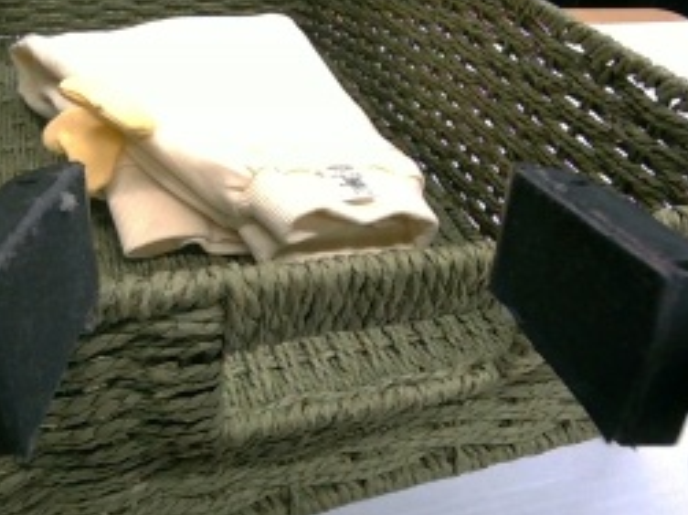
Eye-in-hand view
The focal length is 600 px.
[INFO] Distance (the spot at (385,209), the spot at (319,253)) (centimetres): 3.5
[INFO] nearest to cam (the spot at (344,45)|the spot at (311,168)): spot at (311,168)
[INFO] camera depth of the spot at (319,253) (centimetres): 27.0
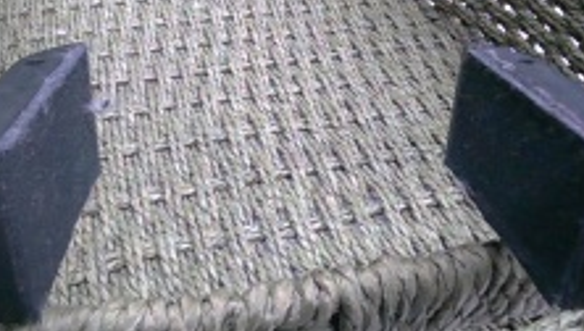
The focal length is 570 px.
[INFO] Distance (the spot at (261,193), the spot at (535,190)) (centimetres): 15.2
[INFO] nearest to cam (the spot at (88,140)|the spot at (443,143)): spot at (88,140)
[INFO] camera depth of the spot at (261,193) (centimetres): 23.4
